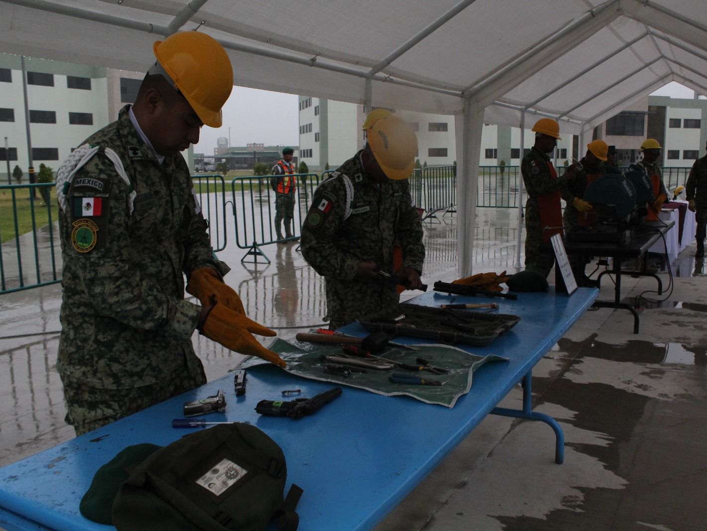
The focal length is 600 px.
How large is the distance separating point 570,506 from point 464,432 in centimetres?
147

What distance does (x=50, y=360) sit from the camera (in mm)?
4494

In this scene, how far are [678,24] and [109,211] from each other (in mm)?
6550

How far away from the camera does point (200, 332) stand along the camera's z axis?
5.36 ft

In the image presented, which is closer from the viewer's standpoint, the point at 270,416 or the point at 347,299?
the point at 270,416

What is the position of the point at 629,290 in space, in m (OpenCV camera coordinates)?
(3.33, 0.30, 7.17)

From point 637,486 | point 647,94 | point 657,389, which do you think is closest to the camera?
point 637,486

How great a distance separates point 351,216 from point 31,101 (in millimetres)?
27217

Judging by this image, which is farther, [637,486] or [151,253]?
[637,486]

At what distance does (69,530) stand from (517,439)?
2633mm

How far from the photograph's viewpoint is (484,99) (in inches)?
259

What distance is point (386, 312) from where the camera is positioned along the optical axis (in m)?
2.52

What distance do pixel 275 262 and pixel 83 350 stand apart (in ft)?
23.3

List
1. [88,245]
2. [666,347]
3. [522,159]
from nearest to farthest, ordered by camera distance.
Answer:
[88,245], [666,347], [522,159]

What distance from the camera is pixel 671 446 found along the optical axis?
317cm

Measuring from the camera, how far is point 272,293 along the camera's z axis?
6.76 metres

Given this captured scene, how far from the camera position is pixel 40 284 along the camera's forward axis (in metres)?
5.88

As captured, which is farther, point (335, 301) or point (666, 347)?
point (666, 347)

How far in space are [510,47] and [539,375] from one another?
3520 millimetres

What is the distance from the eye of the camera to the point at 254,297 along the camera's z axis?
6.55 m

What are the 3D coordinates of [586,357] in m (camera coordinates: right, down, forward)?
(1.85, 0.73, 4.70)

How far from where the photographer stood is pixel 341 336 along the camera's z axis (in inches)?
84.6

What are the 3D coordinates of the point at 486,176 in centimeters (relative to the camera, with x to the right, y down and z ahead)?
(586, -390, 2621)
